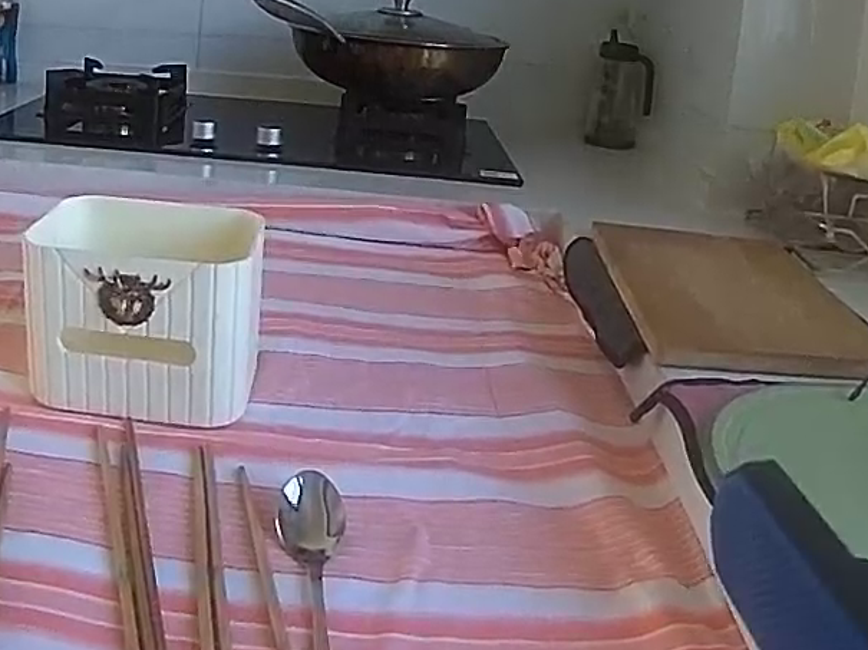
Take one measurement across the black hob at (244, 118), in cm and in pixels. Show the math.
True span ≈ 70.0 cm
Edge pixels: (42, 98), (501, 144)
Span in the image = √((501 − 42)² + (144 − 98)²) = 461 px
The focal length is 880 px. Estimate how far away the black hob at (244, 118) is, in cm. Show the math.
Depth = focal length × true span ÷ span in the image = 880 × 70.0 ÷ 461 = 133.6 cm
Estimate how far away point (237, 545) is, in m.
0.48
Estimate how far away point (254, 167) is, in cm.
111.2
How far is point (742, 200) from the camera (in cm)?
110.1
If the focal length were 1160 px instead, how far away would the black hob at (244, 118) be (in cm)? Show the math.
Depth = focal length × true span ÷ span in the image = 1160 × 70.0 ÷ 461 = 176.1 cm
